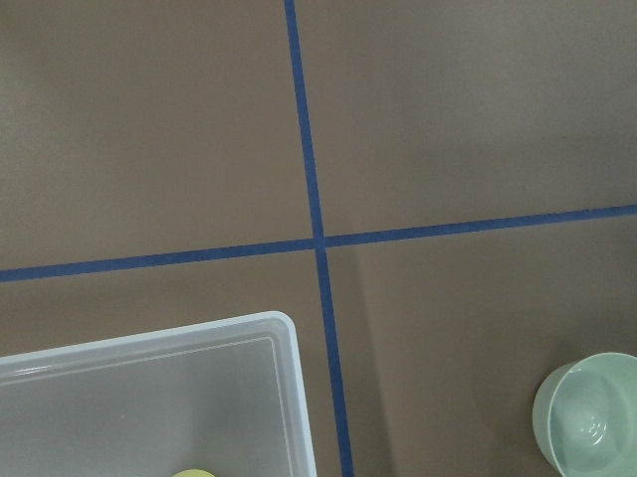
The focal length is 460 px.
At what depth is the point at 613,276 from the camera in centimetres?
43.9

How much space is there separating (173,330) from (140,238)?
0.14 meters

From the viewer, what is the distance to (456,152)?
450 mm

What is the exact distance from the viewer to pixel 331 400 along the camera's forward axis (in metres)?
0.39

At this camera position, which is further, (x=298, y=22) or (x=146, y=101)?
(x=298, y=22)

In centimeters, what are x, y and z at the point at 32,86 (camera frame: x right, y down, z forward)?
(-26.4, -14.2, 42.4)

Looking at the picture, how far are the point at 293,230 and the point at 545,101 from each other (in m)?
0.29

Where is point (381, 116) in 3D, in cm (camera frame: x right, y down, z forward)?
(6.1, -12.1, 45.0)

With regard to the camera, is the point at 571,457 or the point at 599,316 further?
the point at 599,316

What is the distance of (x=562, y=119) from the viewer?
468mm

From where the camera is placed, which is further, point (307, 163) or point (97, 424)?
point (307, 163)

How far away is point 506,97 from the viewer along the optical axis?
467 mm

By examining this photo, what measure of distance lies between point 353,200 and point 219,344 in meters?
0.18

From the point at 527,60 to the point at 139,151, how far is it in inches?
15.63

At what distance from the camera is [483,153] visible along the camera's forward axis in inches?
17.81

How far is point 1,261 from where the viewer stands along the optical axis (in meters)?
0.39

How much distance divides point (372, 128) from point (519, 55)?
0.18 metres

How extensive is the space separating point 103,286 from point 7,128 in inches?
6.73

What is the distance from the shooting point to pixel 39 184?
0.41 meters

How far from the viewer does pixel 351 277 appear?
0.42m

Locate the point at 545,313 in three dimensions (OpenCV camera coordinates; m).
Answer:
(0.209, 0.067, 0.426)

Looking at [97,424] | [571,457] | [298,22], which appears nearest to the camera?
[97,424]

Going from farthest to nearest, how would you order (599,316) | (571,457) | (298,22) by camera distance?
(298,22)
(599,316)
(571,457)
